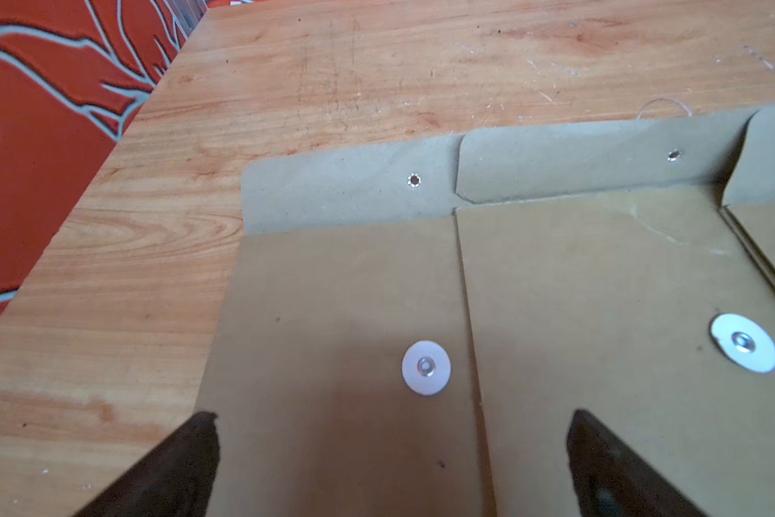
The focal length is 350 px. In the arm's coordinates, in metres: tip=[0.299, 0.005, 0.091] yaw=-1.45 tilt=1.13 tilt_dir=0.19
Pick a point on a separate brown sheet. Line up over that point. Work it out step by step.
Separate brown sheet: pixel (354, 466)
Spot straight below the gripper: (414, 462)
Error right in the image ≈ -0.026 m
Error up in the image ≈ -0.001 m
Image right, in the arm's axes = (cos(yaw), sin(yaw)) = (cos(-1.45), sin(-1.45)) = (0.121, -0.993)
Image up, in the arm's axes = (-sin(yaw), cos(yaw)) = (0.993, 0.121)
Move = error right × image right + error up × image up = -0.026 × (0.121, -0.993) + (-0.001) × (0.993, 0.121) = (-0.004, 0.026) m
New position = tip + move = (0.299, 0.005) + (-0.004, 0.026) = (0.295, 0.031) m
Distance to move = √((-0.004)² + 0.026²) = 0.026 m
Lined up before the move (within 0.02 m)? 0.026 ≥ 0.02, so no
